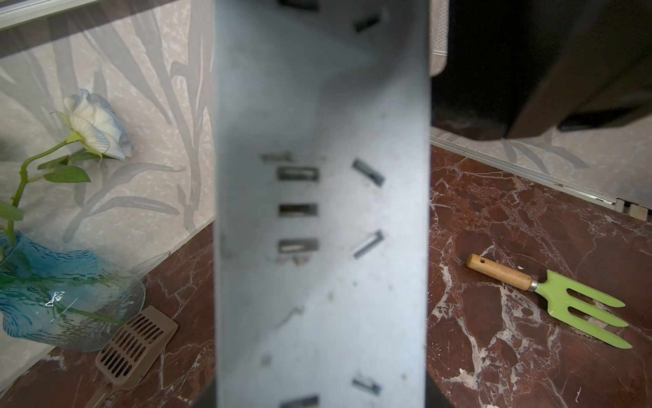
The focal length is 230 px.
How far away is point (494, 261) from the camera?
38.3cm

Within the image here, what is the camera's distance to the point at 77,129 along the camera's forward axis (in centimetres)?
29.4

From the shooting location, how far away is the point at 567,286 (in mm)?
336

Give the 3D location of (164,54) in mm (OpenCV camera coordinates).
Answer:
(-267, -232, 380)

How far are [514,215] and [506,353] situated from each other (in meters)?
0.236

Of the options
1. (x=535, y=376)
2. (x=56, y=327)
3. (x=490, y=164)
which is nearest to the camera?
(x=535, y=376)

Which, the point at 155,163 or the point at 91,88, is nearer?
the point at 91,88

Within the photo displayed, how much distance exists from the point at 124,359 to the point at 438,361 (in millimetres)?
472

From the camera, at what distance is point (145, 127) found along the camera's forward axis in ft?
1.320

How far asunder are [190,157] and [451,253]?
1.768ft

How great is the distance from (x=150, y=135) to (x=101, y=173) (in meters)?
0.095

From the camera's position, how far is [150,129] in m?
0.408

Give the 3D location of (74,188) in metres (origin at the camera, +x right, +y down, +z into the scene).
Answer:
(-0.402, -0.022, 0.367)

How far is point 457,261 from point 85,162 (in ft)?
2.071

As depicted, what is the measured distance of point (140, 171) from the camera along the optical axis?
423mm

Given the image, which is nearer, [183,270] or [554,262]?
[554,262]

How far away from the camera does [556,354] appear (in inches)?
11.77

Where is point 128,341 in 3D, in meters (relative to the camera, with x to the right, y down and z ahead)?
(-0.316, 0.209, 0.367)

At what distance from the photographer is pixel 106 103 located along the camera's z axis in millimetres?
324

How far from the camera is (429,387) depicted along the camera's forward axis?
6.3 centimetres

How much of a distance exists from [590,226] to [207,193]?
29.58 inches

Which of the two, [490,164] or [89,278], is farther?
[490,164]

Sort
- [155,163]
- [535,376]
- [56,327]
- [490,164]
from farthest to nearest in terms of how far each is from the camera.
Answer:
[490,164], [155,163], [56,327], [535,376]
